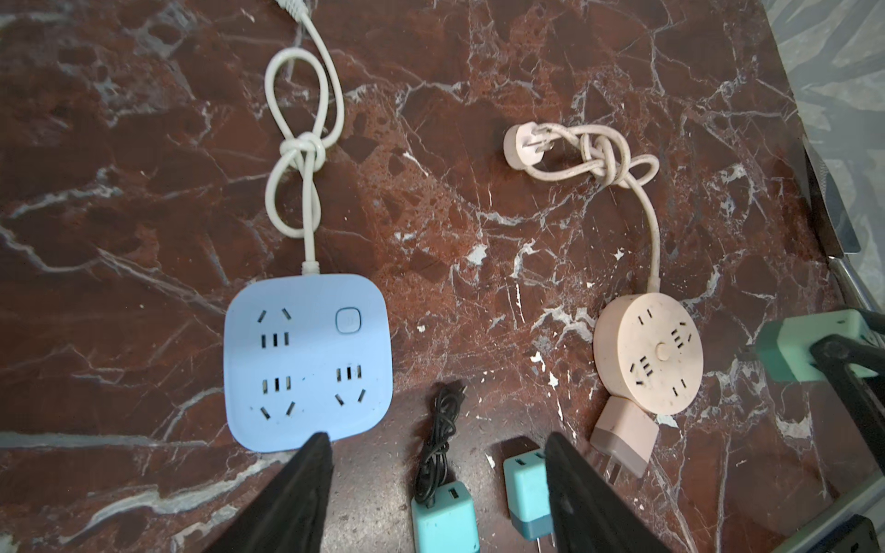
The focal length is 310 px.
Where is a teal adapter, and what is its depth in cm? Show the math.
Pixel: (444, 525)
Opposite edges: (412, 523), (475, 516)
Apparent size = sqrt((475 - 412)^2 + (523 - 516)^2) = 63 px
Real size: about 4.2 cm
Depth = focal length * real size / apparent size = 310 * 4.2 / 63 = 20.7 cm
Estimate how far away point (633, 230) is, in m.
0.33
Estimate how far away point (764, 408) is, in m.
0.34
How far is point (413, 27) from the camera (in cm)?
28.9
